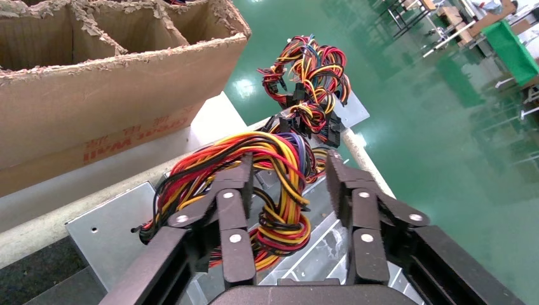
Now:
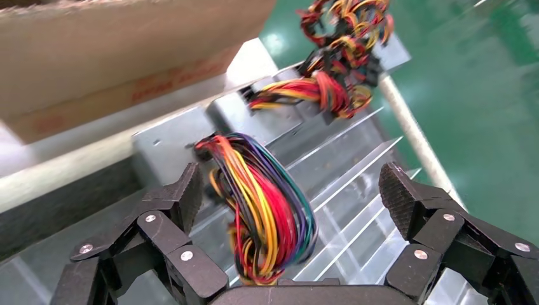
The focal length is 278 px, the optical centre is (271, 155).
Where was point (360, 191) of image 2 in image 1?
[330, 247]
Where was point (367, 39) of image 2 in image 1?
[326, 103]
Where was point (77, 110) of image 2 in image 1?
[13, 176]
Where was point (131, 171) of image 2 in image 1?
[71, 248]
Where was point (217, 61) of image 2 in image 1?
[179, 117]
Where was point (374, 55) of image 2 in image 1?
[334, 115]
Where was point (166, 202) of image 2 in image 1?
on the gripper
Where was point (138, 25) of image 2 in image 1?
[86, 91]
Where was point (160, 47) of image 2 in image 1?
[113, 109]
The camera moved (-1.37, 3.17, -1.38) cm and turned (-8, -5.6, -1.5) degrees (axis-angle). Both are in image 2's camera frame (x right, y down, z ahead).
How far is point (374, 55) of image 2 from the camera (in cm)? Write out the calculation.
Same point in image 1: (334, 115)
Lens distortion: small
With the camera's turn undone = (334, 115) rotated by (8, 5.6, 1.5) degrees = (367, 75)
Parallax in y = 75 − 55 = 20 px
Pixels from centre = 75 − 155 = -80 px
Depth = (focal length × move down − pixels from centre × move ahead) ÷ parallax = (278 × 3.17 − (-80) × (-1.38)) ÷ 20 = (881.26 − 110.4) ÷ 20 = 770.86 ÷ 20 = 38.5 cm
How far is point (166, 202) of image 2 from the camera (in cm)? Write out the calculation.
Same point in image 1: it moves with the camera, so can't triangulate
Estimated depth ≈ 11.3 cm
